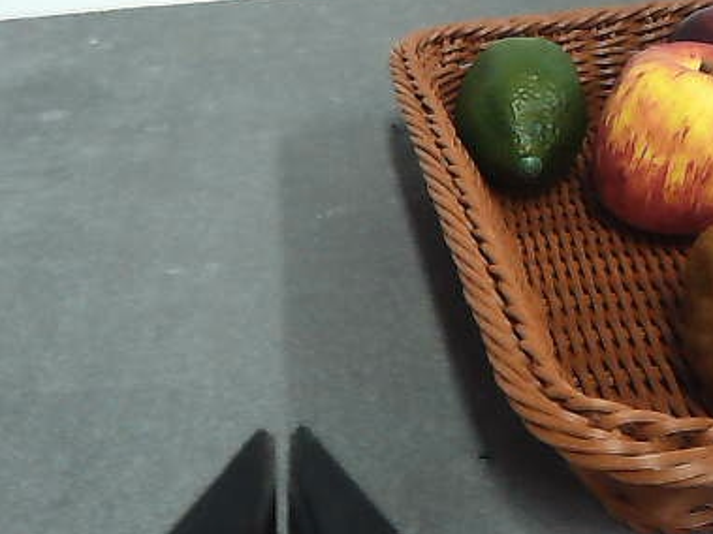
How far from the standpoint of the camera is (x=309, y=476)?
10.6cm

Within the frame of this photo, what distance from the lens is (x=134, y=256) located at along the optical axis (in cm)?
38.0

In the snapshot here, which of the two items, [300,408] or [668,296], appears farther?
[668,296]

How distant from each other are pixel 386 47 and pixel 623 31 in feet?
0.645

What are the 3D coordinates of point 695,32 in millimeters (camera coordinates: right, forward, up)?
(145, 382, 101)

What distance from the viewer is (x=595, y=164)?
348mm

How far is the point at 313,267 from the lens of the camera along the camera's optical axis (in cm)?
36.8

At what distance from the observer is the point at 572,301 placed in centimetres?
32.4

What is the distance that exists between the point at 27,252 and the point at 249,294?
114 mm

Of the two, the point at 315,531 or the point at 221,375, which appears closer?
the point at 315,531

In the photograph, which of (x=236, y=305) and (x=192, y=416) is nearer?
(x=192, y=416)

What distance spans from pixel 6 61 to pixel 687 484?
563mm

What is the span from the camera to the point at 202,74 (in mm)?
566

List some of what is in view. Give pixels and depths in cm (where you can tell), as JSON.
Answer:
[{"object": "red-and-yellow apple", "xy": [693, 136], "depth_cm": 31.4}, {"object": "wicker basket", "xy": [552, 343]}, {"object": "green avocado", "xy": [523, 108], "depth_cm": 36.2}]

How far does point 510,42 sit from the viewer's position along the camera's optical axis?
0.391 metres

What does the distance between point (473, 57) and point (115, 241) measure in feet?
0.635

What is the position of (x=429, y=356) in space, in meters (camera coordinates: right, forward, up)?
(0.027, 0.318, -0.033)

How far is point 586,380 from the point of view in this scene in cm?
29.0
